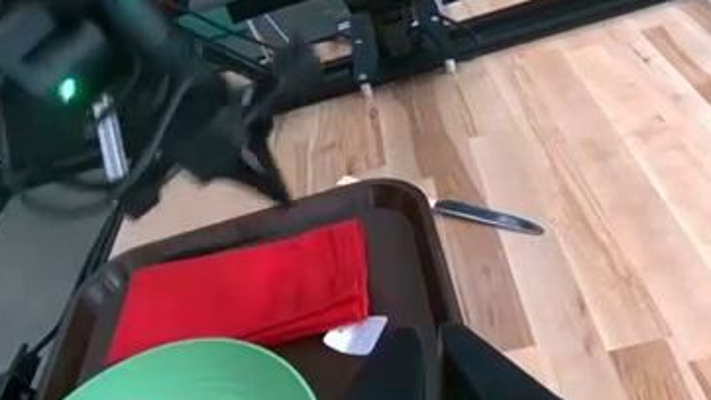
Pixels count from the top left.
Looking at the tray at (x=405, y=212) and point (x=236, y=357), the camera sits closer to point (x=236, y=357).
Comparing point (x=615, y=230) with point (x=207, y=118), the object at greater depth is point (x=615, y=230).
Ranking point (x=708, y=246) and point (x=107, y=351) by depth, the farther comes out as point (x=107, y=351).
Point (x=105, y=259) is at a depth of 69 cm.
The distance between the camera and point (x=660, y=365) comes out to 40 cm.
